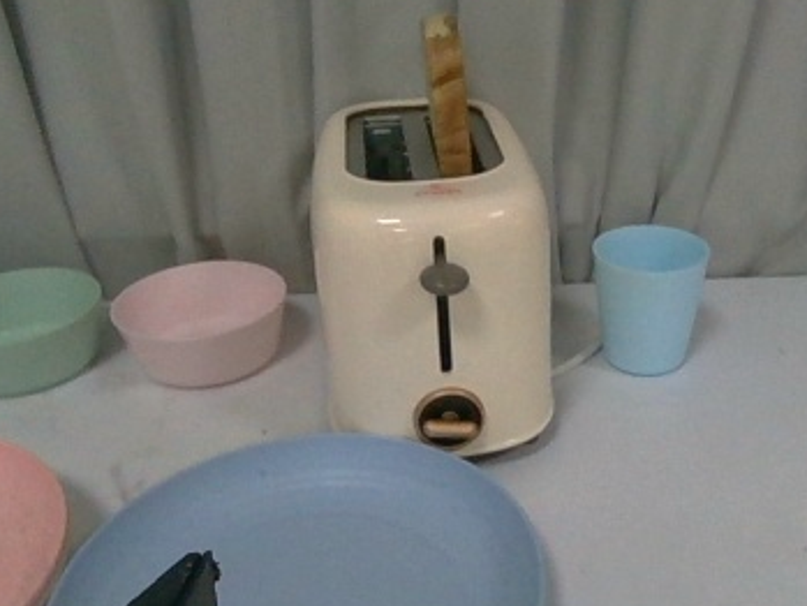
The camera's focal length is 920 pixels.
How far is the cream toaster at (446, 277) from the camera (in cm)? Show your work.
Actual size ~ 12.6 cm
Opposite edges: (318, 279), (549, 276)
Size in pixels = sqrt((549 - 318)**2 + (279 - 276)**2) = 231 px
Distance = focal length * actual size / size in pixels = 920 * 12.6 / 231 = 50.2 cm
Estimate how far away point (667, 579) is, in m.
0.466
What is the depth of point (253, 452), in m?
0.518
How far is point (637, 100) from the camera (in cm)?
64.8
